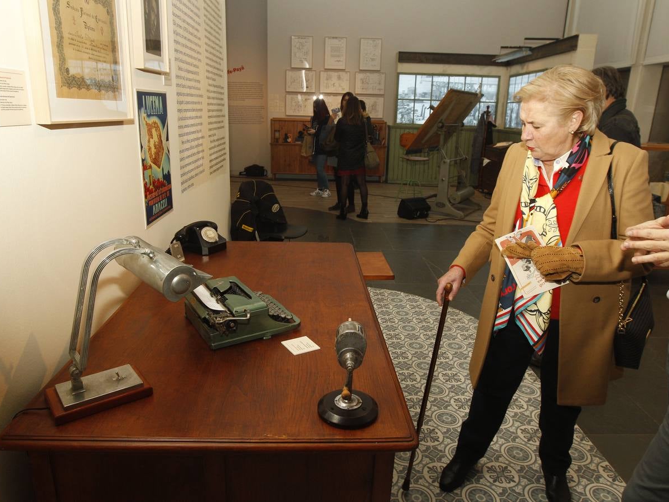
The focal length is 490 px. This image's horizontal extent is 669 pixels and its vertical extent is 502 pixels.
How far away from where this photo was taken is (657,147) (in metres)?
4.43

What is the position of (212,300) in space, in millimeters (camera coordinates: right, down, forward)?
(-381, 154, 1535)

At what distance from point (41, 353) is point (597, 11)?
996cm

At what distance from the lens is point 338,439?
3.60 ft

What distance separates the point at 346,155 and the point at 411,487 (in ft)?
17.7

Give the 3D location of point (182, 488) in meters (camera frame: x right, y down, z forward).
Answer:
(-0.37, 0.58, 1.19)

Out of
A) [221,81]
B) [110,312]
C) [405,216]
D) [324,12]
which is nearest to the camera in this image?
[110,312]

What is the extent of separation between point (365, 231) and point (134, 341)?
5121 mm

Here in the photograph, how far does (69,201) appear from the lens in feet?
4.69

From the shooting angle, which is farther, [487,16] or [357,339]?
[487,16]

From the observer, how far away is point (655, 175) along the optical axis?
4.73m

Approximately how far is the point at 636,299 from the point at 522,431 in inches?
42.4

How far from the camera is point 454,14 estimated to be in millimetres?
10170

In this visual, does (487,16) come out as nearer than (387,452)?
No

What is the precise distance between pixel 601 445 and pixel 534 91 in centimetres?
175

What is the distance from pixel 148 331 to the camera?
5.15 feet

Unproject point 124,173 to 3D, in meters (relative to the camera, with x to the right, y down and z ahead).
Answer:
(-0.78, -0.29, 1.82)

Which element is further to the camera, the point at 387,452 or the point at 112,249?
the point at 112,249

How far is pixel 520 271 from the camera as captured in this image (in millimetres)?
1655

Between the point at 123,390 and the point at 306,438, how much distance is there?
466 millimetres

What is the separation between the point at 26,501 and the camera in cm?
130

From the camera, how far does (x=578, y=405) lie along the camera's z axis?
179cm

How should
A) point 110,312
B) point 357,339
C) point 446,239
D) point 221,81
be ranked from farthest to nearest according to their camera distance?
point 446,239 → point 221,81 → point 110,312 → point 357,339
